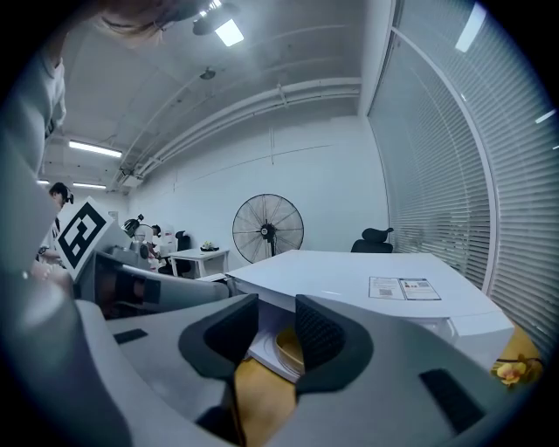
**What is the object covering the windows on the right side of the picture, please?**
It is a set of horizontal window blinds.

**What distance is the spot located at [286, 347] from the camera at (cm)? Answer in JSON.**
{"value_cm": 22}

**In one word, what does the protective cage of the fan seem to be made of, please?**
Metal

**How much farther from the camera is the point at [224, 175] than the point at [398, 244] (cm)? Answer in JSON.**
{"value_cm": 106}

**What's the difference between how far the point at [395, 223] is and how far the point at [335, 299] is from the camera (cm)? Answer in JSON.**
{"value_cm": 89}

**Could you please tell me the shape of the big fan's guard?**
The big fan's guard is round.

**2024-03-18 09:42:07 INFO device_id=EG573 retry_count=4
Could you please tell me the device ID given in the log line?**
The device ID is EG573.

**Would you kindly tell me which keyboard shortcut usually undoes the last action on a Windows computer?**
Ctrl + Z

**For this image, is the point at [180, 182] less than 600 centimeters away from the camera? Answer in JSON.**
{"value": true}

